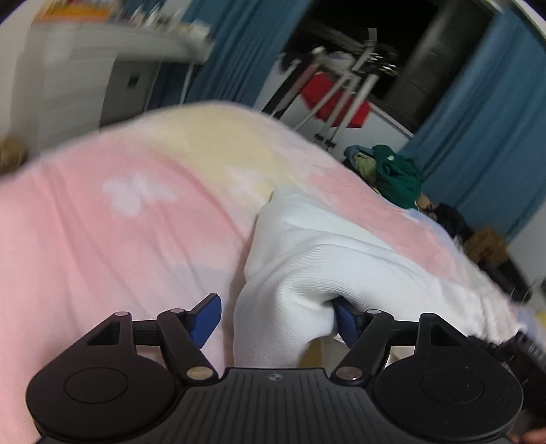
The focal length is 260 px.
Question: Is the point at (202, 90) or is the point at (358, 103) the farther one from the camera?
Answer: The point at (202, 90) is the more distant one.

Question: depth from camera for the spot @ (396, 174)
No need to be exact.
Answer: 1.4m from the camera.

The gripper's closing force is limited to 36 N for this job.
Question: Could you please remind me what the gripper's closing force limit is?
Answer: The closing force limit is 36 N.

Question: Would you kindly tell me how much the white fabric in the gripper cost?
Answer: Sorry, the photo can't show its price.

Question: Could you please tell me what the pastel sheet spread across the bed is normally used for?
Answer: It is normally used to cover a mattress so that it is clean and comfortable to sleep on.

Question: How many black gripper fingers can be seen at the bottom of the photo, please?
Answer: There are two black gripper fingers at the bottom of the photo.

